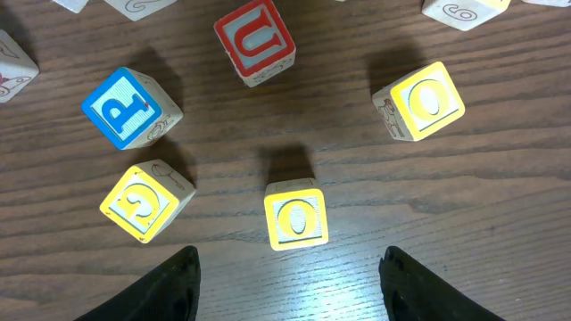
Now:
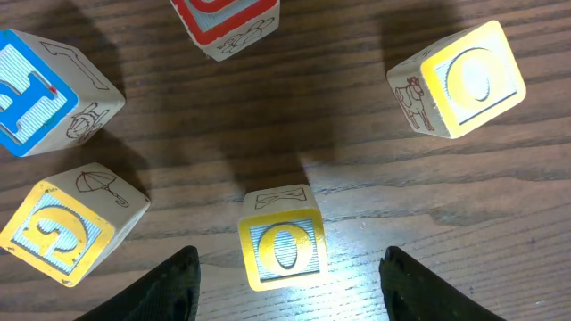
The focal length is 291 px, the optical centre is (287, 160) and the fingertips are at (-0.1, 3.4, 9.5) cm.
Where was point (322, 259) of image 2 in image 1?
[324, 228]
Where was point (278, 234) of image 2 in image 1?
[292, 207]
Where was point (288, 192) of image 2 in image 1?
[299, 181]
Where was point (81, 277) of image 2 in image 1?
[153, 236]
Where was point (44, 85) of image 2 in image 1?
[141, 102]
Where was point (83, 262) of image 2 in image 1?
[155, 225]
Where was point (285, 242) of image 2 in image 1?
[297, 214]
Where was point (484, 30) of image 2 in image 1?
[433, 68]
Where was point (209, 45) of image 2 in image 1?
[248, 77]
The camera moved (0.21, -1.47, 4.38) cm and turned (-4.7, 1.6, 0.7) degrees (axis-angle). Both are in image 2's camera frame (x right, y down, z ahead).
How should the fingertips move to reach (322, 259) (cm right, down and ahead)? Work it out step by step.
In image 1: (324, 228)
Lens distortion: small
Without the rotation = (324, 228) rotated by (4.7, -1.6, -0.7) degrees = (316, 203)
Shift in y = 203 - 259 = -56 px
Pixels from centre = 203 - 160 = 43 px
Depth = (focal length · move down - pixels from centre · move ahead) / shift = (291 · (-1.47) - 43 · 4.38) / (-56) = (-427.77 - 188.34) / (-56) = -616.11 / (-56) = 11.0 cm
Right of the camera = (x - centre x) · depth / focal length = (322 - 287) · 11.0 / 291 = 1.3 cm
Down from the camera = (y - centre y) · depth / focal length = (259 - 160) · 11.0 / 291 = 3.7 cm
From the fingertips = (right, down, depth) - fingertips = (1.3, 3.7, 11.0) - (-0.1, 3.4, 9.5) = (1.4, 0.3, 1.5) cm
Between the fingers? maybe
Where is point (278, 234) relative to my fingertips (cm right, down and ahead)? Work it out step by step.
In image 1: (292, 207)
Lens distortion: small
Without the rotation = (292, 207) rotated by (4.7, -1.6, -0.7) degrees = (284, 183)
Shift in y = 183 - 234 = -51 px
Pixels from centre = 183 - 160 = 23 px
Depth = (focal length · move down - pixels from centre · move ahead) / shift = (291 · (-1.47) - 23 · 4.38) / (-51) = (-427.77 - 100.74) / (-51) = -528.51 / (-51) = 10.4 cm
Right of the camera = (x - centre x) · depth / focal length = (278 - 287) · 10.4 / 291 = -0.3 cm
Down from the camera = (y - centre y) · depth / focal length = (234 - 160) · 10.4 / 291 = 2.6 cm
From the fingertips = (right, down, depth) - fingertips = (-0.3, 2.6, 10.4) - (-0.1, 3.4, 9.5) = (-0.2, -0.8, 0.9) cm
Between the fingers? maybe
